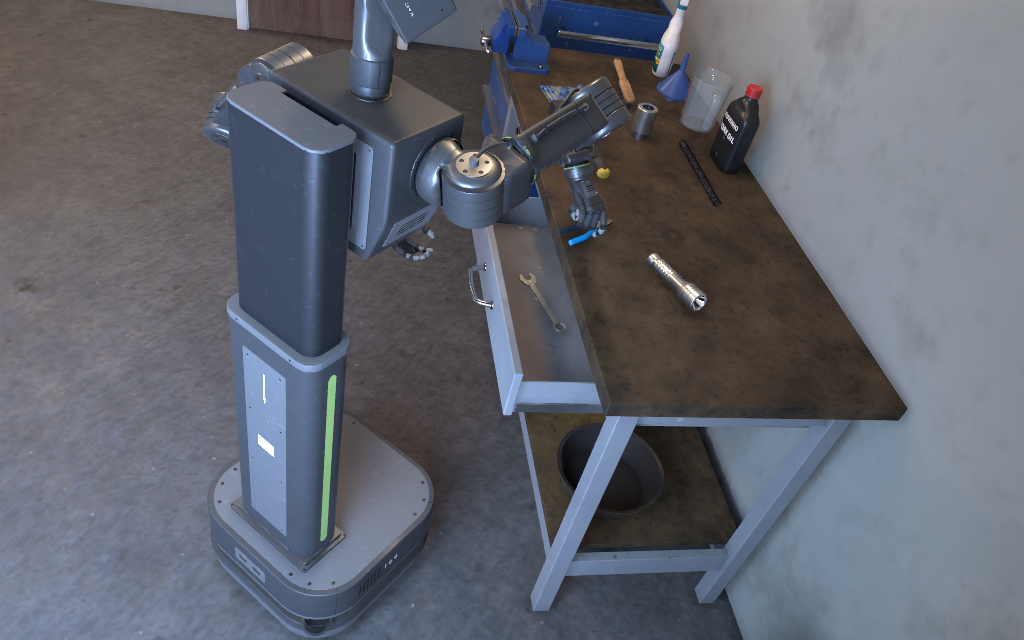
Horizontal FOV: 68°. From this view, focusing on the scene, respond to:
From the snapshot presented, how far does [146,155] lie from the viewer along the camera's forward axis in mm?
3089

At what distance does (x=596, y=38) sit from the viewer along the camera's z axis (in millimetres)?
2560

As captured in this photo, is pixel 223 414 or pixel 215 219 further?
pixel 215 219

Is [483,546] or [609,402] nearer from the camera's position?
[609,402]

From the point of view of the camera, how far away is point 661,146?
2.098 m

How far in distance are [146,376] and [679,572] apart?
1.660 m

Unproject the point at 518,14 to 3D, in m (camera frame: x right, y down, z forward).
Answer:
(0.019, -0.906, 2.266)

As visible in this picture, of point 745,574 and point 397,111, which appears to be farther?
point 745,574

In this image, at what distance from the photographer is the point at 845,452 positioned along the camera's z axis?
5.476 feet

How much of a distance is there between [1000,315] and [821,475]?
58.9cm

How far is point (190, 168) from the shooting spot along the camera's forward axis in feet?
10.112

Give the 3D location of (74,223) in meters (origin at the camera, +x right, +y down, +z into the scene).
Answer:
(-1.554, -0.343, 2.714)

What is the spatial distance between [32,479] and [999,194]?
227.0cm

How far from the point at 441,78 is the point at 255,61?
294.2 centimetres

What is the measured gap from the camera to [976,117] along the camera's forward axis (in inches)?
53.78

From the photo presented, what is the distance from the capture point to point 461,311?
108.97 inches

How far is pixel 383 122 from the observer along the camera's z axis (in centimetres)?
112.7

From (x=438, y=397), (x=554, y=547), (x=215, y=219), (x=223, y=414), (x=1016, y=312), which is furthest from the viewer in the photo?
(x=215, y=219)

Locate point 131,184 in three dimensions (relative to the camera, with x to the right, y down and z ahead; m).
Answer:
(-1.462, -0.521, 2.935)

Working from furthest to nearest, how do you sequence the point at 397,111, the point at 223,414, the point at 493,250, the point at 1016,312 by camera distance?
1. the point at 223,414
2. the point at 493,250
3. the point at 1016,312
4. the point at 397,111

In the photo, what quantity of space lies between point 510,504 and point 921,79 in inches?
57.80

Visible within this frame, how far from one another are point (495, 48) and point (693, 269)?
3.271 ft

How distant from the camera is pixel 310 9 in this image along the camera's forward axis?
4.061m
